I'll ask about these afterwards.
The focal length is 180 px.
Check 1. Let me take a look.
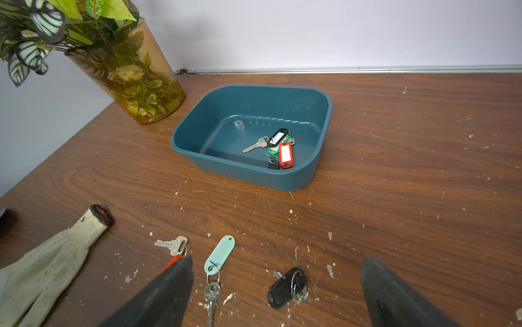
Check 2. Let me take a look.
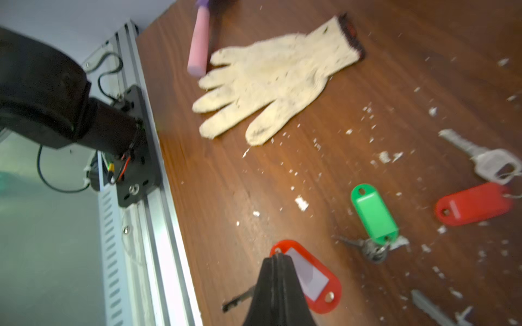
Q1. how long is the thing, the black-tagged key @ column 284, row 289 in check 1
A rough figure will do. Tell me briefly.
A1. It's 5 cm long.

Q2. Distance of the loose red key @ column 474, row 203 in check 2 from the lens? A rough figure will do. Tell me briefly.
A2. Estimated at 14 cm.

